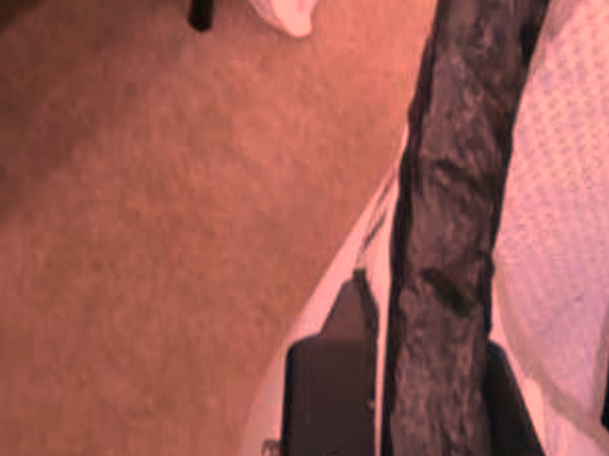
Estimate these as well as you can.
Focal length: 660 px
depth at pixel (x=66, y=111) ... 62.3 cm
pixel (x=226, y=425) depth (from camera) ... 52.0 cm
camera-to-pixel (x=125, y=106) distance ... 64.8 cm
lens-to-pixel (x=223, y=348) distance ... 55.3 cm
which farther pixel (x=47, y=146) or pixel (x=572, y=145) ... Pixel (x=47, y=146)
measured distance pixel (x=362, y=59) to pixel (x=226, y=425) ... 40.7 cm
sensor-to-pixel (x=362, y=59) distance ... 79.6 cm
